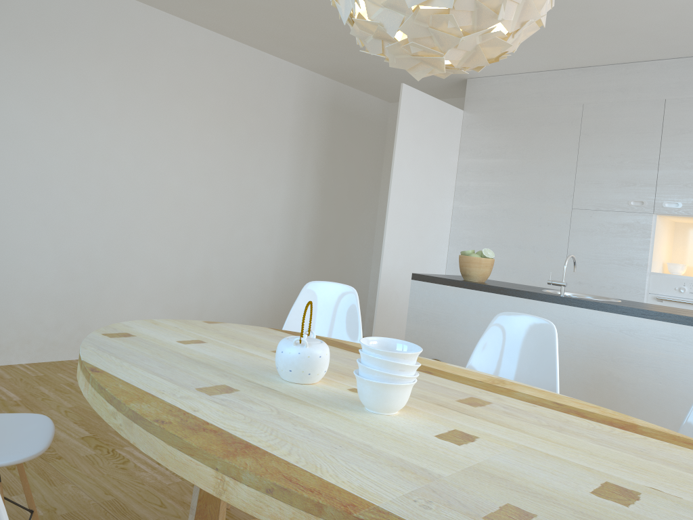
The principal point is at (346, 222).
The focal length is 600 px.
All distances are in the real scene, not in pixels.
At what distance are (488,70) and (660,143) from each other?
1.54m

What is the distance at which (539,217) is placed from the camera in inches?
196

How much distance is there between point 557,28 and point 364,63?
6.17 feet

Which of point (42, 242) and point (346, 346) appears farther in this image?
point (42, 242)

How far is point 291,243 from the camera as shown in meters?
5.90

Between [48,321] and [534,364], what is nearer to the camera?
[534,364]

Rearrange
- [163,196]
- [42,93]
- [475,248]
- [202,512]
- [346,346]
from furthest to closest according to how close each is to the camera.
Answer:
[475,248]
[163,196]
[42,93]
[346,346]
[202,512]

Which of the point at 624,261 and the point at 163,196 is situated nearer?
the point at 624,261

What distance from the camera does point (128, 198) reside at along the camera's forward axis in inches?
180

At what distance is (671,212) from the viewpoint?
170 inches

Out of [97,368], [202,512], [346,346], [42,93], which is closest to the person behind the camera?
[97,368]

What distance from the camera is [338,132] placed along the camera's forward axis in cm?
628

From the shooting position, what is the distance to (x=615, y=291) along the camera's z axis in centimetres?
453

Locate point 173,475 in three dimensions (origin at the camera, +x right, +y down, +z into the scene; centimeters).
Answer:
(-75, 111, 262)

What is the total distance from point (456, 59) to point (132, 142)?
359 cm

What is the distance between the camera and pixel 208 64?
503cm

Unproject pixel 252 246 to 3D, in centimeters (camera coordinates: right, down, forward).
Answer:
(-87, 23, 553)

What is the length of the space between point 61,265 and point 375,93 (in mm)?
3685

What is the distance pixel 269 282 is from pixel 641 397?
366 centimetres

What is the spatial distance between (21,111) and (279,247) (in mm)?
2546

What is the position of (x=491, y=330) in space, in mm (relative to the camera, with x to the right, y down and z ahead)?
(592, 442, 2442)

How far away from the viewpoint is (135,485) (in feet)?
8.12

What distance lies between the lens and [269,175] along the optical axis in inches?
221
